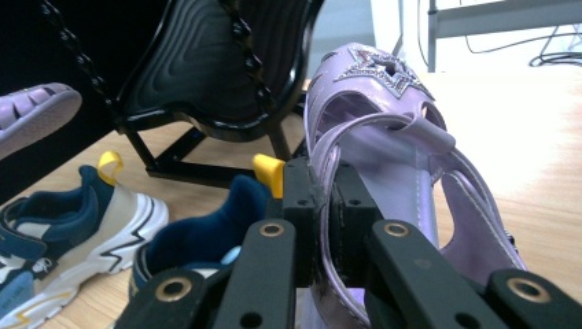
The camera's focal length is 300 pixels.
How far is the surface at (x=36, y=262) from where the picture was taken? -> 268 mm
So how far away from us is the surface at (x=312, y=213) in this picture? -> 78 mm
Depth of the surface at (x=293, y=191) from the viewer? -> 87 mm
How far away does the surface at (x=529, y=51) sit from the point where this was shot? -> 1713 mm
Could you estimate how far the surface at (x=191, y=108) is from the camera? -> 320 mm
